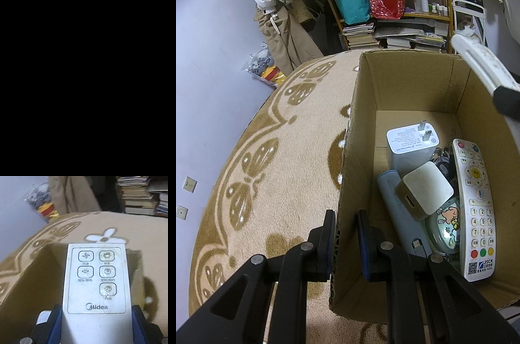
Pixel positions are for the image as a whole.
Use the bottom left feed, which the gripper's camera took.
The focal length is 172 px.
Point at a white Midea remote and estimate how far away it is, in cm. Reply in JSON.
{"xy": [97, 302], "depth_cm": 11.1}
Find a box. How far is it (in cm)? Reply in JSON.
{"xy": [19, 302], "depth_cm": 21.0}
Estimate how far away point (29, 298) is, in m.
0.23
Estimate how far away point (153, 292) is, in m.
0.27
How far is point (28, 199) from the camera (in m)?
1.10
